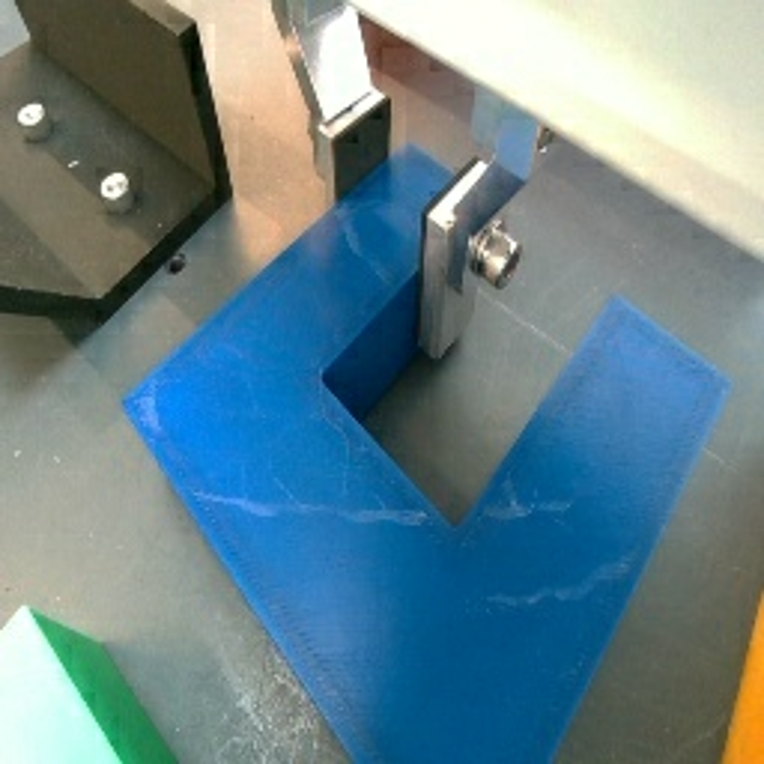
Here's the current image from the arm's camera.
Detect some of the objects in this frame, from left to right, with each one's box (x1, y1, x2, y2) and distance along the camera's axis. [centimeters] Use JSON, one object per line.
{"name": "green block", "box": [0, 609, 176, 764], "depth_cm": 8.2}
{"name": "black metal bracket", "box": [0, 0, 233, 319], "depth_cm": 18.6}

